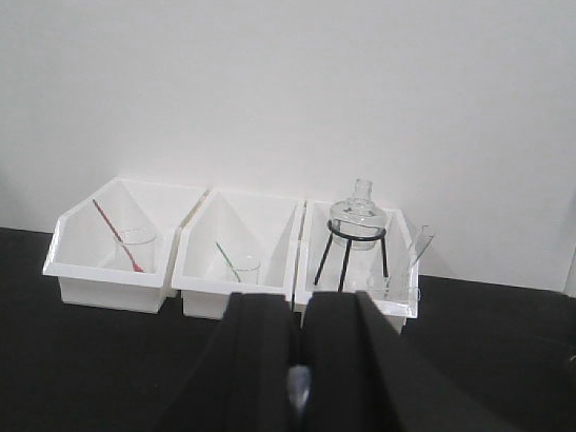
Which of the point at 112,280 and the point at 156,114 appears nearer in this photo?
the point at 112,280

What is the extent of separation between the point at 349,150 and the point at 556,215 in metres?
0.338

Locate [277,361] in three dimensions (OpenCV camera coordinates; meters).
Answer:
(-0.002, 0.025, 0.091)

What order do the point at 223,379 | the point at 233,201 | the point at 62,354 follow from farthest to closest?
the point at 233,201
the point at 62,354
the point at 223,379

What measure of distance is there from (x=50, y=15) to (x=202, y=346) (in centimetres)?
52.3

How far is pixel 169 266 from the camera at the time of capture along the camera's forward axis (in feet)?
2.153

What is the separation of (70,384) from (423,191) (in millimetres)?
548

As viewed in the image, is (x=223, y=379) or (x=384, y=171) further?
(x=384, y=171)

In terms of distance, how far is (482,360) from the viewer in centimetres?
65.4

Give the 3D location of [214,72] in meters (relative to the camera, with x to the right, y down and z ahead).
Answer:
(-0.109, -0.214, 0.765)

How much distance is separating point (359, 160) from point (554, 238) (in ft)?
1.090

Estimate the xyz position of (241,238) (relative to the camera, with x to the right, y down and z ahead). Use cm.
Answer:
(-7.5, 3.7, 84.1)

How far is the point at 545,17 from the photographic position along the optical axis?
707 millimetres

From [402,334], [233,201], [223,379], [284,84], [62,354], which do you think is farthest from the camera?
[233,201]

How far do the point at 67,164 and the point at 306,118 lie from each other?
387 millimetres

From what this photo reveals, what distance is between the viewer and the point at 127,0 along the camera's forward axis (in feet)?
2.424

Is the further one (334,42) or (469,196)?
(469,196)

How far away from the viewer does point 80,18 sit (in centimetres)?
75.2

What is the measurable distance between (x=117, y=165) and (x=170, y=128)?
0.357ft

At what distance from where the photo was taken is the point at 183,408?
80 millimetres

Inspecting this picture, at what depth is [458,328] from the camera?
28.32 inches

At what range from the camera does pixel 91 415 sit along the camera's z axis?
508mm

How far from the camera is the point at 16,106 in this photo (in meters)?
0.805
